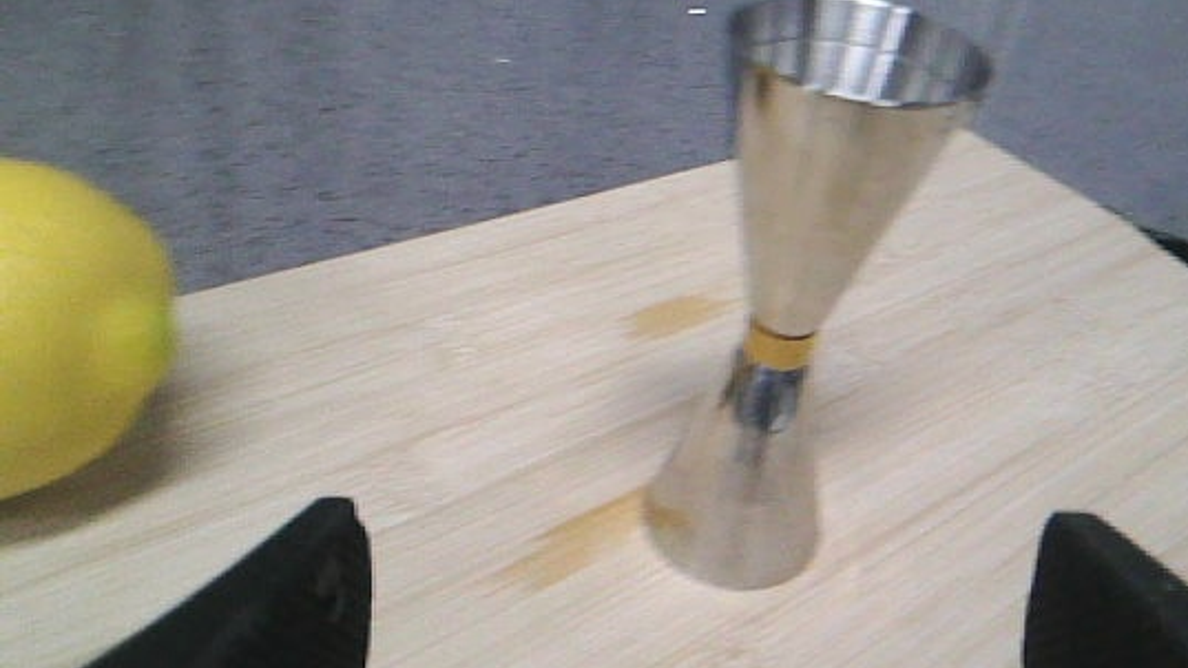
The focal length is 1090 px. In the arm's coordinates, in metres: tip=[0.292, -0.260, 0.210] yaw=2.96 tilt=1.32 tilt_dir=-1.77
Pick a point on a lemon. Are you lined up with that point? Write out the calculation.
Lemon: at (85, 270)
Spot straight below the gripper: below the picture
Gap right in the picture ~ -0.110 m
Gap up in the picture ~ 0.090 m
Picture right, in the arm's axes = (cos(yaw), sin(yaw)) = (cos(2.96), sin(2.96)) = (-0.984, 0.181)
Picture up, in the arm's axes = (-sin(yaw), cos(yaw)) = (-0.181, -0.984)
Move = gap right * picture right + gap up * picture up = -0.110 * (-0.984, 0.181) + 0.090 * (-0.181, -0.984) = (0.092, -0.108) m
New position = tip + move = (0.292, -0.260) + (0.092, -0.108) = (0.384, -0.368) m
Distance to move = sqrt(0.092**2 + (-0.108)**2) = 0.142 m
Lined up (within 0.02 m)? 0.142 >= 0.02, so no
